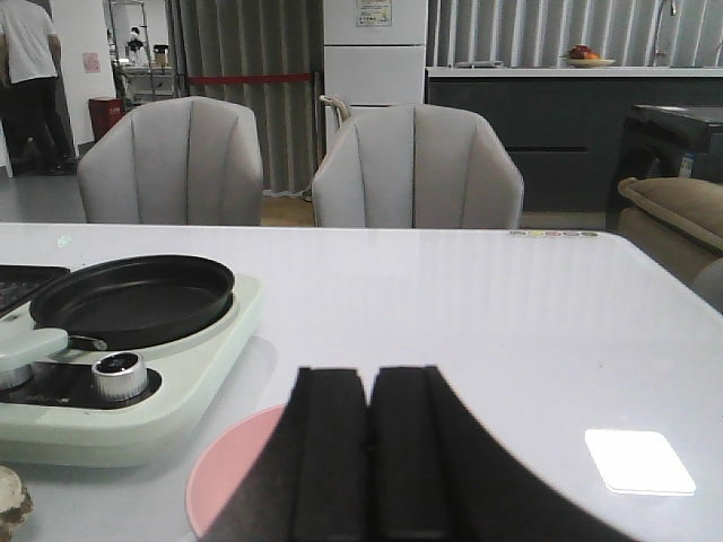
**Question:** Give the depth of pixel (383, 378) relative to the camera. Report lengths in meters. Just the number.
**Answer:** 0.109

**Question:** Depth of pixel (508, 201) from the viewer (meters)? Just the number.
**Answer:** 1.258

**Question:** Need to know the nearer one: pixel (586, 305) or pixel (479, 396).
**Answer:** pixel (479, 396)

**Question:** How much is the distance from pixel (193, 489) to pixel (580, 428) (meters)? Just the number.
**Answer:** 0.298

